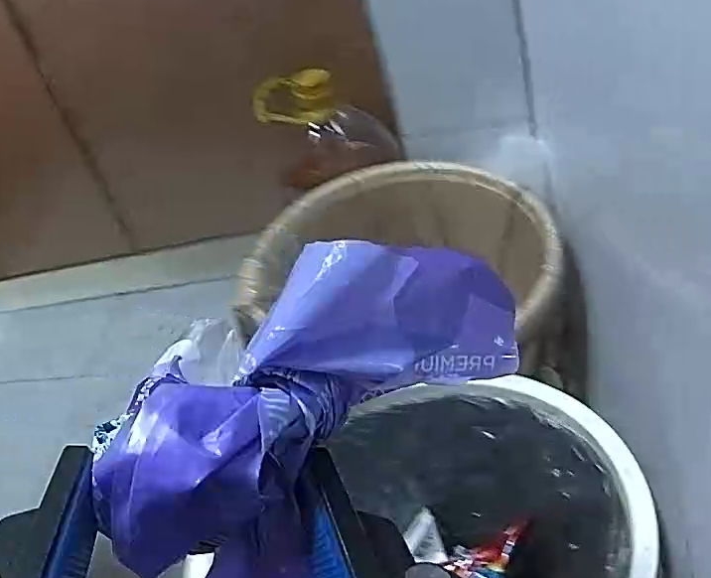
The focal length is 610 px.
point (428, 8) distance from lens:
523 mm.
more remote of point (258, 487) and point (44, 122):
Point (44, 122).
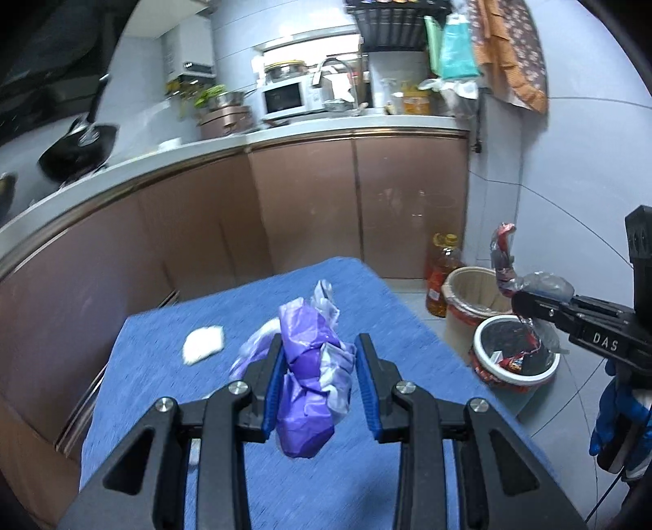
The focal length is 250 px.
point (266, 192) distance from lens:
1032 mm.
more remote of point (460, 269) and point (202, 126):
Point (202, 126).
